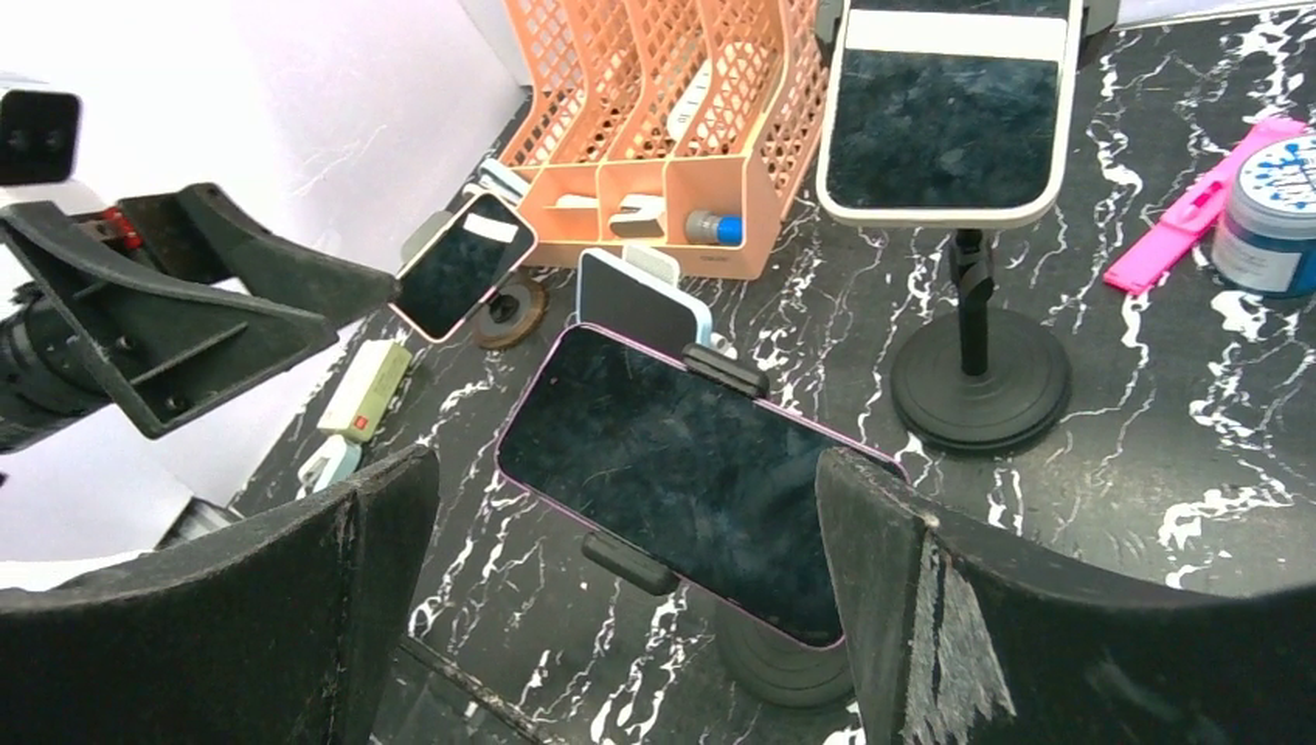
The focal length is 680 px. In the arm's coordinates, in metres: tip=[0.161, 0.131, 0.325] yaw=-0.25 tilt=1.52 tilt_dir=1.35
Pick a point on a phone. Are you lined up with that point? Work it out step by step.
Phone: at (685, 481)
Spot straight below the gripper: (777, 601)
Gap right in the image ≈ -0.023 m
Gap up in the image ≈ 0.041 m
Image right, in the arm's axes = (cos(yaw), sin(yaw)) = (cos(-0.25), sin(-0.25)) = (0.969, -0.247)
Image up, in the arm's axes = (-sin(yaw), cos(yaw)) = (0.247, 0.969)
Move = gap right × image right + gap up × image up = -0.023 × (0.969, -0.247) + 0.041 × (0.247, 0.969) = (-0.012, 0.045) m
New position = tip + move = (0.161, 0.131) + (-0.012, 0.045) = (0.149, 0.176) m
Distance to move = √((-0.012)² + 0.045²) = 0.047 m
Lined up (within 0.02 m)? 0.047 ≥ 0.02, so no
